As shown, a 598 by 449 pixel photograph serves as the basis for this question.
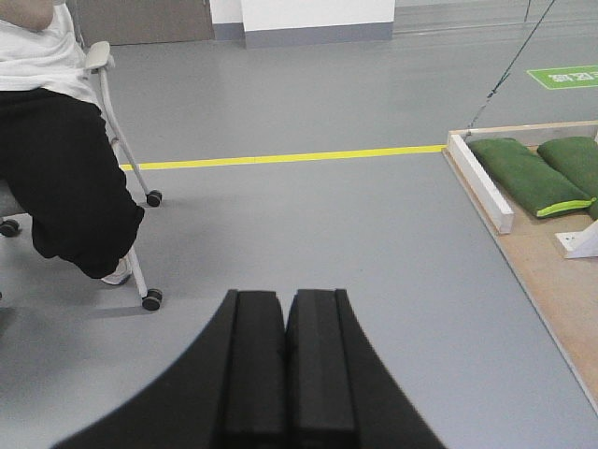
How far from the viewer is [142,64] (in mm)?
3067

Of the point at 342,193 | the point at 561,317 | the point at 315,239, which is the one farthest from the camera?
the point at 342,193

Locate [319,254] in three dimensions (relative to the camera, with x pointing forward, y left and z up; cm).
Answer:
(145.4, -10.0, -15.6)

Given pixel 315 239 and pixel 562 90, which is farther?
pixel 562 90

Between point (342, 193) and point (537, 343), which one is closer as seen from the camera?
point (537, 343)

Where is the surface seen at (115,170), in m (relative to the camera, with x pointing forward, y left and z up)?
(1.046, 0.385, 0.077)

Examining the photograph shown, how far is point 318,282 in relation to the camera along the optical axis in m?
1.36

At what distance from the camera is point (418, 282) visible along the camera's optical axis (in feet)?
4.38

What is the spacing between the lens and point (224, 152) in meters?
2.04

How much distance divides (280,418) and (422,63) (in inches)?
114.52

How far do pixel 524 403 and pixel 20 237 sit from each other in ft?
5.28

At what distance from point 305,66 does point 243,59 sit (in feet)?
1.44

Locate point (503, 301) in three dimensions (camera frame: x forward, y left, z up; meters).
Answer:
(1.258, -0.579, -0.259)

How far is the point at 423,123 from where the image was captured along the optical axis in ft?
6.98

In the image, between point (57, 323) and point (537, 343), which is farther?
point (57, 323)

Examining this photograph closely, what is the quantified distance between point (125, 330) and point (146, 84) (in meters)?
1.86

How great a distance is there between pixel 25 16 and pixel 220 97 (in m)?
1.53

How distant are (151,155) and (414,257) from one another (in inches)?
48.51

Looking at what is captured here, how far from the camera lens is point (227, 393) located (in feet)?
0.31

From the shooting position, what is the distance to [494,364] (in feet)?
3.63

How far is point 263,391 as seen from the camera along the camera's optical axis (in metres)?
0.10

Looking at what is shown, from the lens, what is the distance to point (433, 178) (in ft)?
5.76

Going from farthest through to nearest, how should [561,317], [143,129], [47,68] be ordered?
[143,129], [561,317], [47,68]
